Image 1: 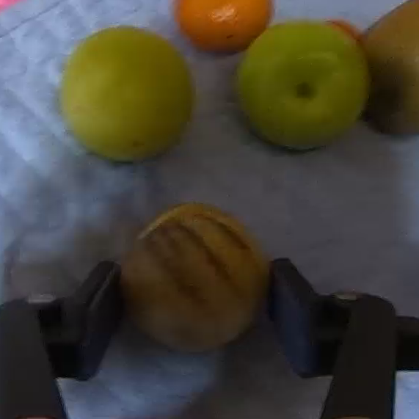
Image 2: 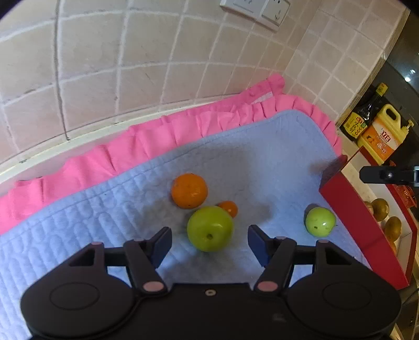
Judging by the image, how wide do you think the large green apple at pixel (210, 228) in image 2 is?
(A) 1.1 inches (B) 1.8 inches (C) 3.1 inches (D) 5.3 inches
B
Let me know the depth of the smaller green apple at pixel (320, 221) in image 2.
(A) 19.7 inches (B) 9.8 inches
B
